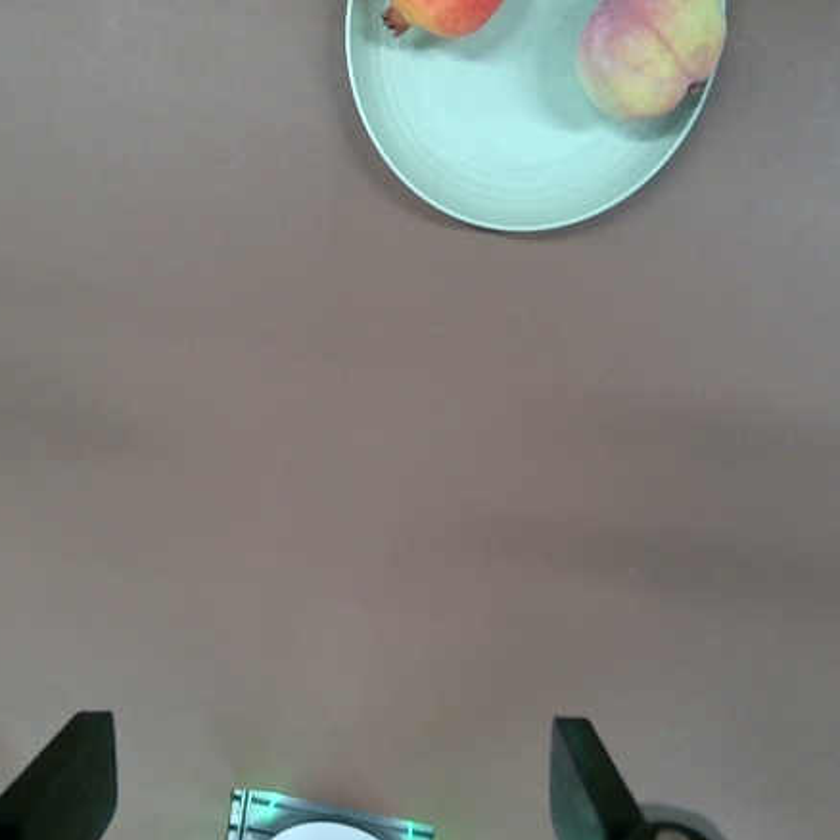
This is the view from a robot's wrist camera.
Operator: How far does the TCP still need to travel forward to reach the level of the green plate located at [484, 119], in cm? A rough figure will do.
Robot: Around 35 centimetres.
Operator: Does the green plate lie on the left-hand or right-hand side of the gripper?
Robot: Right.
